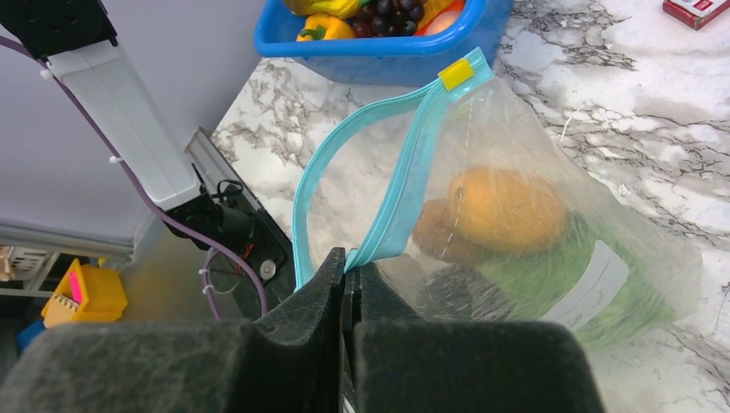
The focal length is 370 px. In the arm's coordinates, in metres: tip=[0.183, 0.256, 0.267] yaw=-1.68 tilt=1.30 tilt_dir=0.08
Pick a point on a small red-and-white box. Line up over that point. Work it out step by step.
Small red-and-white box: pixel (690, 16)
Spot straight below the gripper: (506, 308)
Gap right in the picture ≈ 0.193 m
Gap up in the picture ≈ 0.230 m
Picture right, in the arm's axes = (cos(yaw), sin(yaw)) = (cos(-1.68), sin(-1.68)) = (-0.109, -0.994)
Picture up, in the arm's axes = (-sin(yaw), cos(yaw)) = (0.994, -0.109)
Move = gap right × picture right + gap up × picture up = 0.193 × (-0.109, -0.994) + 0.230 × (0.994, -0.109) = (0.208, -0.217) m
New position = tip + move = (0.183, 0.256) + (0.208, -0.217) = (0.391, 0.039) m
Distance to move = √(0.208² + (-0.217)²) = 0.301 m
Lined up before moving (within 0.02 m)? 0.301 ≥ 0.02, so no
